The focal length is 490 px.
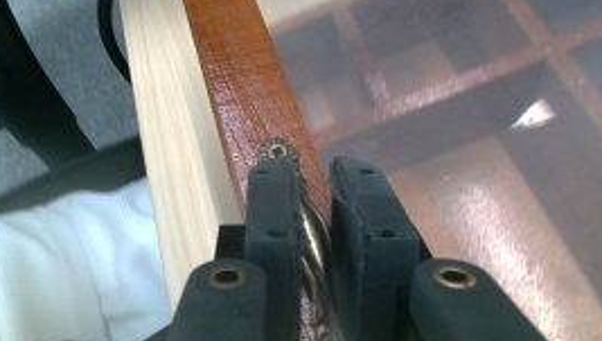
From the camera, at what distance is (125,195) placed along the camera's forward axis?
1.233 feet

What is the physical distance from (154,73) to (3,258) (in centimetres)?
16.4

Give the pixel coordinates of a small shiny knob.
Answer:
(312,229)

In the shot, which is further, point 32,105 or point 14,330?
point 32,105

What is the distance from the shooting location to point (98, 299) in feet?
1.112

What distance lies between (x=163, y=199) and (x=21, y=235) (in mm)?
149

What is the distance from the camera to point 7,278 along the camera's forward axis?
310 mm

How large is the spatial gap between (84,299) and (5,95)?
220 millimetres

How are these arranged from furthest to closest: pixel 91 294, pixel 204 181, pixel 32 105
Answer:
pixel 32 105, pixel 91 294, pixel 204 181

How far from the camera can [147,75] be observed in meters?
0.319

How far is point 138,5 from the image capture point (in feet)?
1.150

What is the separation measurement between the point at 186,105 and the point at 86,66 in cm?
130.5

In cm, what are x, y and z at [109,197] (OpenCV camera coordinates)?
(-15.3, 2.2, 38.0)

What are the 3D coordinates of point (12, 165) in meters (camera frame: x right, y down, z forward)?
(-0.869, -0.014, 1.409)

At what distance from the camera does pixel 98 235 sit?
1.172ft

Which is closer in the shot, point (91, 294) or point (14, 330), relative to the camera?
point (14, 330)

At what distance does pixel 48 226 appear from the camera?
0.363 metres

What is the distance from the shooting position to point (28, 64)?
42.1 centimetres
